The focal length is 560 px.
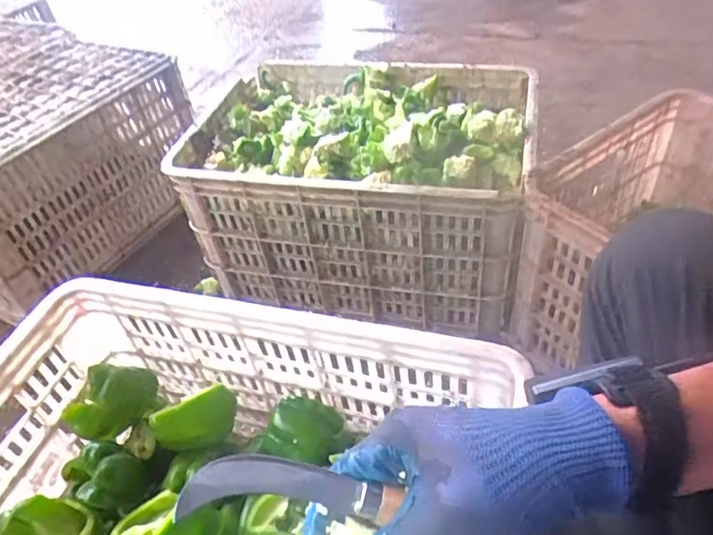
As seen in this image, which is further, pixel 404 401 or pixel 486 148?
pixel 486 148

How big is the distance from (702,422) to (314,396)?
41.4 cm

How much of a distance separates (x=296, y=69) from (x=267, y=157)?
0.208 meters

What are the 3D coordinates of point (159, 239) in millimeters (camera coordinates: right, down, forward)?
(-348, -50, 989)

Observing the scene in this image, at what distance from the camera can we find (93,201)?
102.3cm

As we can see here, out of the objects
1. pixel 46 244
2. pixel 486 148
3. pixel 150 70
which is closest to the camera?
pixel 486 148

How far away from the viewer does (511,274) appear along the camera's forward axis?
29.09 inches

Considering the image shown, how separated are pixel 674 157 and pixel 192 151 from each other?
0.708m

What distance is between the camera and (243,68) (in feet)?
5.336

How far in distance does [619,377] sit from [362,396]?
0.339 meters

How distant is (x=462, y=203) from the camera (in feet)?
2.202

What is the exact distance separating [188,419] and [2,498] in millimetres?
192

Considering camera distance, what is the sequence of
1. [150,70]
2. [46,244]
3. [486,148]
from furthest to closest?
[150,70], [46,244], [486,148]

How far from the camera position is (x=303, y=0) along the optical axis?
173.9 centimetres

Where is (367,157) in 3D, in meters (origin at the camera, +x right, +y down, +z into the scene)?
(0.015, -0.142, 0.725)

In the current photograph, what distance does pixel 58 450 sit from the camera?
628 mm

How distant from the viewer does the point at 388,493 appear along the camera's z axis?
0.927ft

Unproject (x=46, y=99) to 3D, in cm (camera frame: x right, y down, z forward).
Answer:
(-57.9, -31.4, 104.6)

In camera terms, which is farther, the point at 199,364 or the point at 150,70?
the point at 150,70

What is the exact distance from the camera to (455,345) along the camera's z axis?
0.497 meters

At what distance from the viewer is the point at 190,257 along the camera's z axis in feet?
3.292

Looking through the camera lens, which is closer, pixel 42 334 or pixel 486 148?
pixel 42 334

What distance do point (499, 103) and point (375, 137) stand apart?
25.7cm
